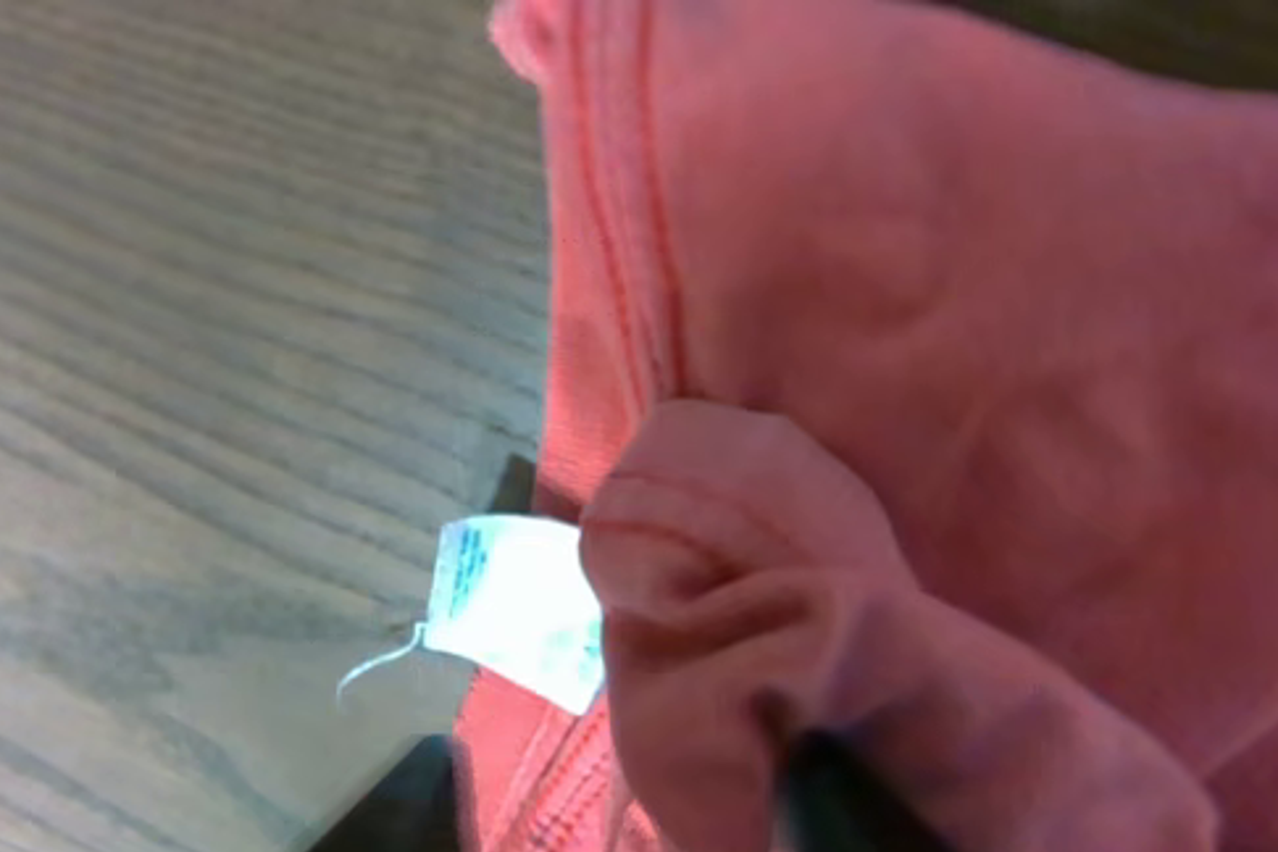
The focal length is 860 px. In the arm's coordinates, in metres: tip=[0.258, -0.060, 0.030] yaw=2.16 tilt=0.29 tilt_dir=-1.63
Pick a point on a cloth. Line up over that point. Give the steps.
Cloth: pixel (1045, 537)
Spot straight below the gripper: (619, 779)
Offset right in the image ~ 0.046 m
Offset up in the image ~ 0.024 m
Image right, in the arm's axes = (cos(yaw), sin(yaw)) = (cos(2.16), sin(2.16)) = (-0.556, 0.831)
Image up, in the arm's axes = (-sin(yaw), cos(yaw)) = (-0.831, -0.556)
Move = offset right * image right + offset up * image up = 0.046 * (-0.556, 0.831) + 0.024 * (-0.831, -0.556) = (-0.046, 0.025) m
Target = tip + move = (0.258, -0.060) + (-0.046, 0.025) = (0.212, -0.035) m
Distance to move = sqrt((-0.046)**2 + 0.025**2) = 0.052 m
Lined up to begin with (within 0.02 m)? 0.052 >= 0.02, so no
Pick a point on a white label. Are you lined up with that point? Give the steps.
White label: pixel (511, 603)
Spot straight below the gripper: (619, 779)
Offset right in the image ~ -0.027 m
Offset up in the image ~ 0.003 m
Image right, in the arm's axes = (cos(yaw), sin(yaw)) = (cos(2.16), sin(2.16)) = (-0.556, 0.831)
Image up, in the arm's axes = (-sin(yaw), cos(yaw)) = (-0.831, -0.556)
Move = offset right * image right + offset up * image up = -0.027 * (-0.556, 0.831) + 0.003 * (-0.831, -0.556) = (0.013, -0.024) m
Target = tip + move = (0.258, -0.060) + (0.013, -0.024) = (0.271, -0.084) m
Distance to move = sqrt(0.013**2 + (-0.024)**2) = 0.027 m
Lined up (within 0.02 m)? 0.027 >= 0.02, so no
